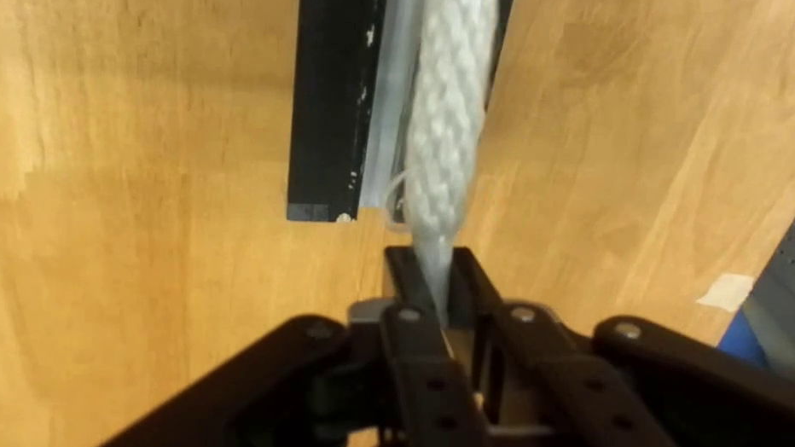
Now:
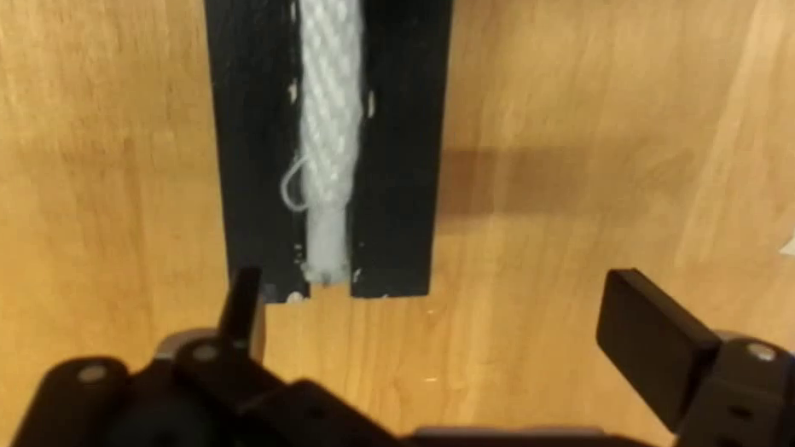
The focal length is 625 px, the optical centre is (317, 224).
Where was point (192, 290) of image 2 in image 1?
[224, 293]
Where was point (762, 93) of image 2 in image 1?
[697, 186]
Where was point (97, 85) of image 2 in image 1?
[166, 132]
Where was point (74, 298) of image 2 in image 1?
[121, 293]
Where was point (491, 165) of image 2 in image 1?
[480, 220]
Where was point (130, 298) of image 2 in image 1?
[168, 297]
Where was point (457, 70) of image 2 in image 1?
hidden
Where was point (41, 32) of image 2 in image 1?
[124, 87]
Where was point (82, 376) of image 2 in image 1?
on the gripper
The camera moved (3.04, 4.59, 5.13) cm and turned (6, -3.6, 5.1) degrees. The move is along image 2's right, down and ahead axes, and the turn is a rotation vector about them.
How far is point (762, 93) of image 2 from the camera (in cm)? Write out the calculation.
Match in image 1: (697, 186)
Lens distortion: small
Without the rotation = (697, 186) rotated by (-6, 3.6, -5.1) degrees = (749, 215)
Shift in y = 215 - 93 = 122 px
Pixels from centre = 215 - 224 = -9 px
Depth = (focal length · move down - pixels from centre · move ahead) / shift = (625 · 4.59 - (-9) · 5.13) / 122 = (2868.75 - (-46.17)) / 122 = 2914.92 / 122 = 23.9 cm
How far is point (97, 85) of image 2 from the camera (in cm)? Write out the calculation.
Match in image 1: (166, 132)
Lens distortion: small
Without the rotation = (166, 132) rotated by (-6, 3.6, -5.1) degrees = (204, 211)
Shift in y = 211 - 85 = 126 px
Pixels from centre = 211 - 224 = -13 px
Depth = (focal length · move down - pixels from centre · move ahead) / shift = (625 · 4.59 - (-13) · 5.13) / 126 = (2868.75 - (-66.69)) / 126 = 2935.44 / 126 = 23.3 cm
